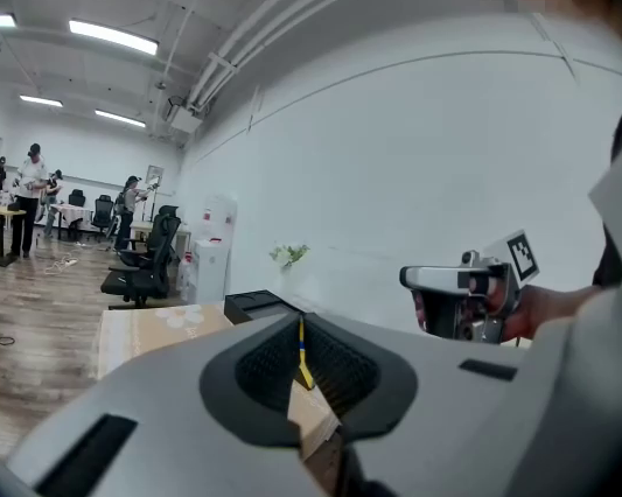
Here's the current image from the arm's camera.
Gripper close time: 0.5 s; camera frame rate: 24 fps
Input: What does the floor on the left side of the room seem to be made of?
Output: The floor seems to be made of wood or wood-look planks.
Input: Which of the spot seen at (257, 306) or the surface at (385, 187) is the shorter distance from the camera? Answer in a sentence.
Output: Of the spot seen at (257, 306) and the surface at (385, 187), the one in front from the camera's view is the spot seen at (257, 306).
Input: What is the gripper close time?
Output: The gripper close time is 0.5 s.
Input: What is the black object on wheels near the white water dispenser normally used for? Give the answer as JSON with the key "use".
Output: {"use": "sitting on, usually at a desk"}
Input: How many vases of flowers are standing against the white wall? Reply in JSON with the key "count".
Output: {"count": 1}
